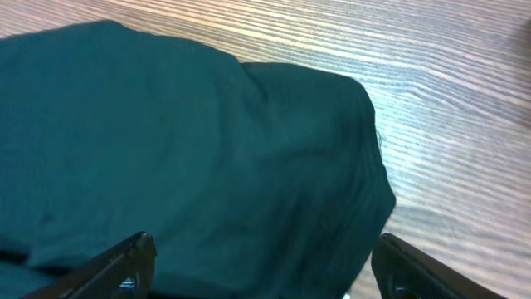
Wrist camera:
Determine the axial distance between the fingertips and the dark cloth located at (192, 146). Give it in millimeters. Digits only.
146
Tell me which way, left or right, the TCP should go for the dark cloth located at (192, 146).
left
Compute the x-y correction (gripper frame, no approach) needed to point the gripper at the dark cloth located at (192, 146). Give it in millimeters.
left 63 and down 27
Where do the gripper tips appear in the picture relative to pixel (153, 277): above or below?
above
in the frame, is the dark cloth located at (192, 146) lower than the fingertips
no
